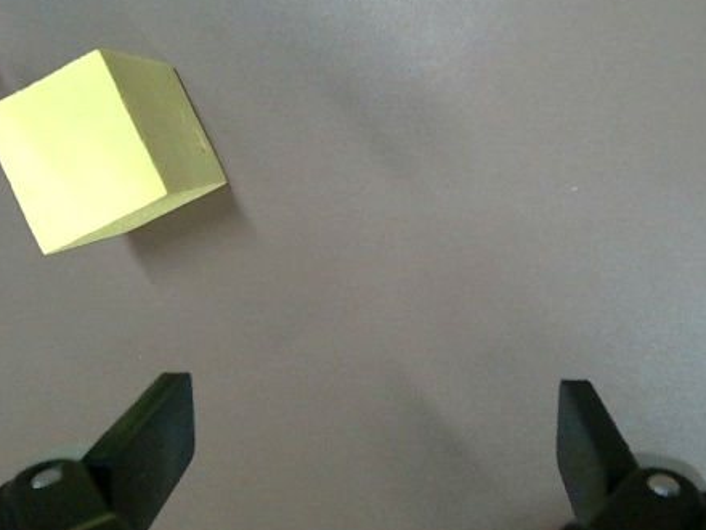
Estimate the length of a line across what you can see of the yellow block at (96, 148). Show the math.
Actual size: about 8.1 cm
Opposite edges: (12, 189), (190, 103)
Apparent size = sqrt((190 - 12)^2 + (189 - 103)^2) = 198 px
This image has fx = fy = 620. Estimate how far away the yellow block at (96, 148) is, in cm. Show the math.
Depth = focal length * actual size / apparent size = 620 * 8.1 / 198 = 25.4 cm
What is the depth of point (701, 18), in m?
0.271
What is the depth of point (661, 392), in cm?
28.6
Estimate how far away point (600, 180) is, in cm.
28.1
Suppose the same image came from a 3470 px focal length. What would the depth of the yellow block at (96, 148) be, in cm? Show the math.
Depth = focal length * actual size / apparent size = 3470 * 8.1 / 198 = 142.0 cm
